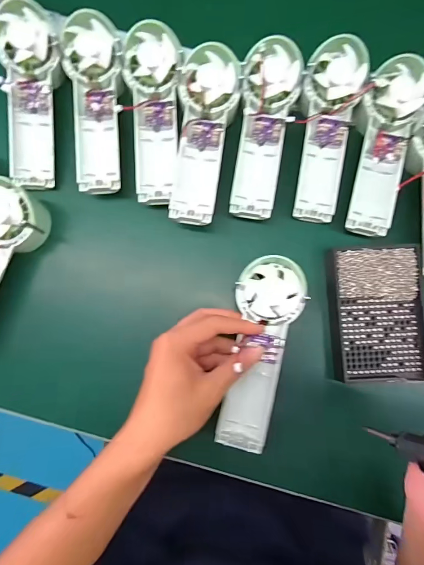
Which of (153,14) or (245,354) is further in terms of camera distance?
(153,14)

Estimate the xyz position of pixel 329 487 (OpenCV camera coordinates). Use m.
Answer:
(0.127, 0.222, 0.359)

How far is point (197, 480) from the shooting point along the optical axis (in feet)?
1.37

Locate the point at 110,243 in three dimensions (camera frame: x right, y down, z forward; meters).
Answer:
(-0.120, -0.046, 0.389)

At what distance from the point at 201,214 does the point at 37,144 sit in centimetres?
20.1

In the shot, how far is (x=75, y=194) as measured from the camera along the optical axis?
0.37m

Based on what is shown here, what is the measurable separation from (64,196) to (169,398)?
0.817ft

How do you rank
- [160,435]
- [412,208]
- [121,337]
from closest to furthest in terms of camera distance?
[160,435], [412,208], [121,337]

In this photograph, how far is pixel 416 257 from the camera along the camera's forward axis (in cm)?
33.5

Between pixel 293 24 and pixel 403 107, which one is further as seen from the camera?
pixel 293 24

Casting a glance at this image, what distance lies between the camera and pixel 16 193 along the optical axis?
1.066 ft

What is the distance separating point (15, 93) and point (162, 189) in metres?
0.18

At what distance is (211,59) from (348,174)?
18.1 centimetres

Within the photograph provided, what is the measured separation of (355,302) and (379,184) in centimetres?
12.3

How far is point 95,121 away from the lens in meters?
0.35

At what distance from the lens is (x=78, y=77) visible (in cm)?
35.2

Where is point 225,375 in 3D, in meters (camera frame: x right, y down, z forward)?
(0.012, 0.081, 0.290)

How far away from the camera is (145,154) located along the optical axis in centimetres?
35.4

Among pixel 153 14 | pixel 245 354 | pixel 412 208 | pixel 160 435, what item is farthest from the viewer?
pixel 153 14

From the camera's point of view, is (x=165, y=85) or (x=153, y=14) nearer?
(x=165, y=85)

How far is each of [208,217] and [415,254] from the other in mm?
212

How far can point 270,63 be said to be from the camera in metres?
0.33

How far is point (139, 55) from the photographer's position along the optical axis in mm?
333
